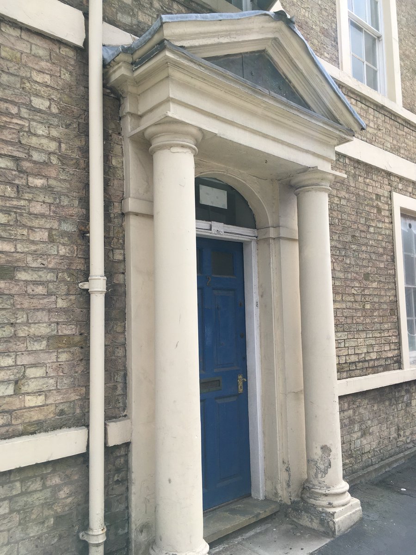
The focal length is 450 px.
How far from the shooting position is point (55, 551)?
8.65ft

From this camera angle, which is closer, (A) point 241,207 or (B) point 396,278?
(A) point 241,207

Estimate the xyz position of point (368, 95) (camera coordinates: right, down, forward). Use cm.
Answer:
(199, -226, 557)

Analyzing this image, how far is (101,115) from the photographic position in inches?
115

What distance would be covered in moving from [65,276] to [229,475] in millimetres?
2328

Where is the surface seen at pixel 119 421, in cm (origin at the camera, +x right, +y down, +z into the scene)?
(-58, 93, 291)

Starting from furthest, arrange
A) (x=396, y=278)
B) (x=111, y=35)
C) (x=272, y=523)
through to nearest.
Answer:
(x=396, y=278), (x=272, y=523), (x=111, y=35)

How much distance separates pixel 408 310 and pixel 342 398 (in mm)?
2141

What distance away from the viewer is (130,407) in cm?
298

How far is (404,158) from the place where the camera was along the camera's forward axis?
20.1ft

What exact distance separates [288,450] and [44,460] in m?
2.20

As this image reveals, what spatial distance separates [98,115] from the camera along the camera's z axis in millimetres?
2912

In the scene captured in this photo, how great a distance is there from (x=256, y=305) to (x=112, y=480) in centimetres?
197

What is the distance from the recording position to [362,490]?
4637mm

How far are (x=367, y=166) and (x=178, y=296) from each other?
3685 millimetres

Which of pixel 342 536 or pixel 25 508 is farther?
pixel 342 536

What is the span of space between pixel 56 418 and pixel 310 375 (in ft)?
7.13

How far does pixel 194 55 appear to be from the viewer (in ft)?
9.49

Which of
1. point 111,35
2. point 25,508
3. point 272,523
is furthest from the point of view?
point 272,523

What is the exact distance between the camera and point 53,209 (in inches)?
110

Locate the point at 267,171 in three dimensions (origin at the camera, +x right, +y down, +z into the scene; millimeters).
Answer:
(523, -930, 3943)

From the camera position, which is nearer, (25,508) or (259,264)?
(25,508)

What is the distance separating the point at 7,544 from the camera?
2.48 m
